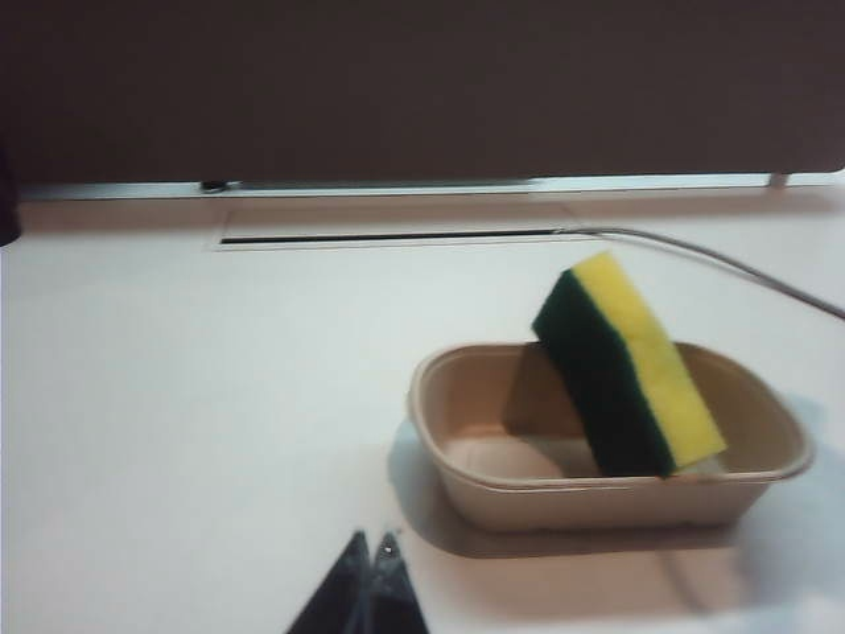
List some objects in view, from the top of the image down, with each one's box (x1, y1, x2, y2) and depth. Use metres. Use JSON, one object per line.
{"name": "dark brown panel", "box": [0, 0, 845, 182], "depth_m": 0.603}
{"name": "yellow green sponge", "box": [533, 252, 726, 477], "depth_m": 0.263}
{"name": "brown cardboard bowl", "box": [409, 343, 813, 531], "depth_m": 0.347}

